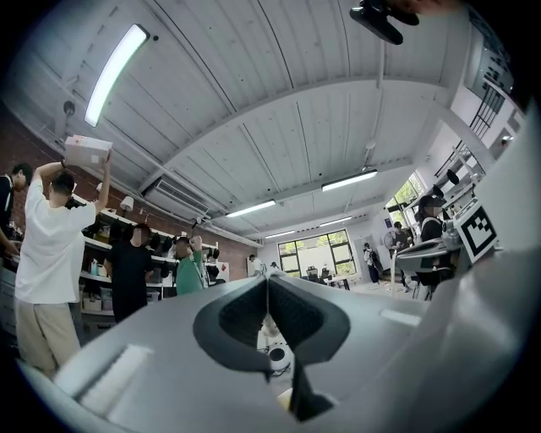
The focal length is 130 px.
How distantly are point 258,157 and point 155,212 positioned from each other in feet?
8.259

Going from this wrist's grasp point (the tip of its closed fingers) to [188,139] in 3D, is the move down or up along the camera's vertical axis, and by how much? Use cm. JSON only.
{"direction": "up", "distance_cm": 114.1}

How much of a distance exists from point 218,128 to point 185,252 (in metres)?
1.639

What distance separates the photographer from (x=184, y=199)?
240.7 centimetres

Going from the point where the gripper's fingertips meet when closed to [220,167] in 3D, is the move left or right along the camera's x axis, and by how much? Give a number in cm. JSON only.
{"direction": "left", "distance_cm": 87.0}

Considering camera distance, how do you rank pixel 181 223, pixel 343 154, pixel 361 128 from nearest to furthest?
pixel 361 128 → pixel 343 154 → pixel 181 223

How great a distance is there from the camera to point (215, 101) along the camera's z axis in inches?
45.85

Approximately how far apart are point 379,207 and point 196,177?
678.7 centimetres

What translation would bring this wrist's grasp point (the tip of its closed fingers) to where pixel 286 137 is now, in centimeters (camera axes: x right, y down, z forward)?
(26.9, -122.4, 166.7)

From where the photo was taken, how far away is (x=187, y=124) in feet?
4.384

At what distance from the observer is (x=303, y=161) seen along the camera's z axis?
2250 mm

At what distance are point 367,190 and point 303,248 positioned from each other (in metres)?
3.448

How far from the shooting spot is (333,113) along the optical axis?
141.6 cm

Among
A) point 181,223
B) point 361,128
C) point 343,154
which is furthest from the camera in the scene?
point 181,223

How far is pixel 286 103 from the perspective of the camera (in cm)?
114.8

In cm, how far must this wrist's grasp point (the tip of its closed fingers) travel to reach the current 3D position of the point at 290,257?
588.0

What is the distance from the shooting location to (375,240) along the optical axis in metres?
4.848

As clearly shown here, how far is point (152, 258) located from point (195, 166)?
1.729 metres

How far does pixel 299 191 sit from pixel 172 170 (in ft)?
8.843

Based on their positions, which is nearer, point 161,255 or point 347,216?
point 161,255

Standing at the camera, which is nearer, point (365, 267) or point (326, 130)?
point (326, 130)

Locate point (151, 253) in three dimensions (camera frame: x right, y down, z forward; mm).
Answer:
(-1941, 664, 1639)

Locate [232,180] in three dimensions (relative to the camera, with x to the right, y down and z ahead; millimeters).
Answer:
(-740, -681, 2522)

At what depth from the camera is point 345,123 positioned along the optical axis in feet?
5.057

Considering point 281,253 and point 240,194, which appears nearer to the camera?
point 240,194

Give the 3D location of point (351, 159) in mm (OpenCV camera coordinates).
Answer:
(1721, -1124, 2252)

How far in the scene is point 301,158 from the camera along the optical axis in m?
2.193
